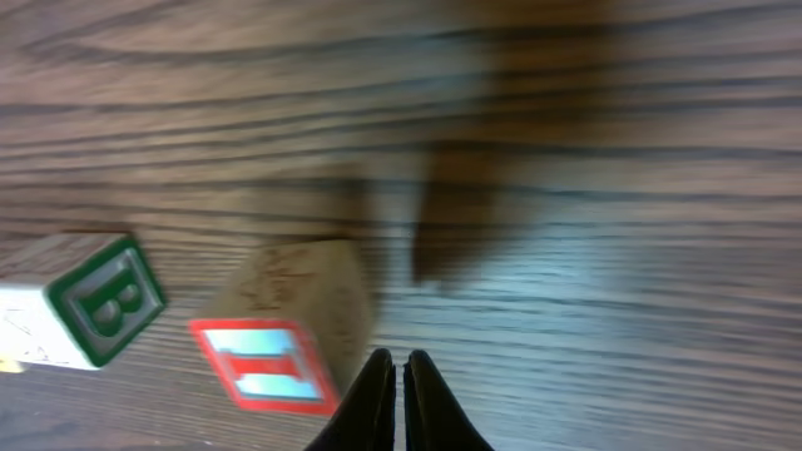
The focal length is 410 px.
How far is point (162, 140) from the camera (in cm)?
10.5
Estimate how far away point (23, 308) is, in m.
0.10
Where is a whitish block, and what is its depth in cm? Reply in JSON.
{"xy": [280, 330], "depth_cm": 8.5}
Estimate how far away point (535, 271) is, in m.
0.10
